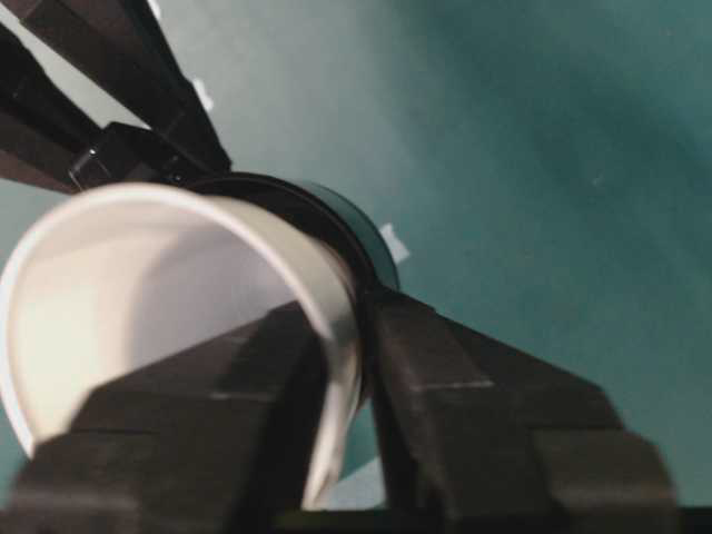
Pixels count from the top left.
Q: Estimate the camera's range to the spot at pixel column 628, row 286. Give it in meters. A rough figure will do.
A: Close to 0.31 m.
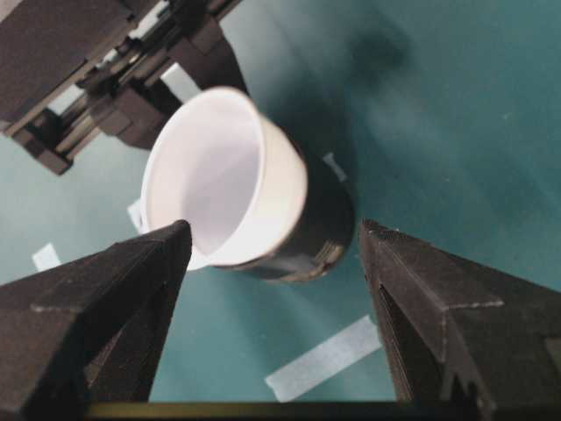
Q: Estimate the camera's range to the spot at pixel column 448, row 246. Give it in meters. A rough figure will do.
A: Close to 0.30 m.
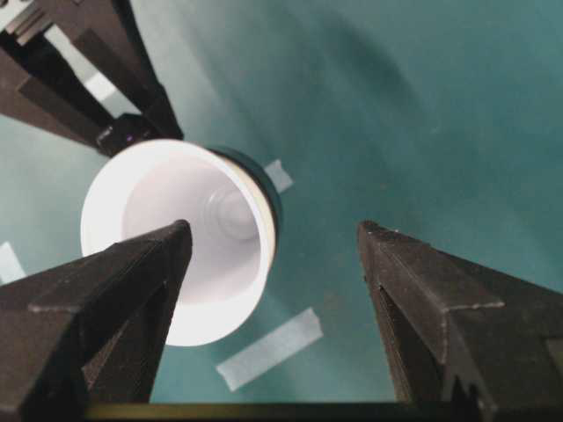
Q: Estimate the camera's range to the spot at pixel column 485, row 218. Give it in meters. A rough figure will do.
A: Close to 0.32 m.
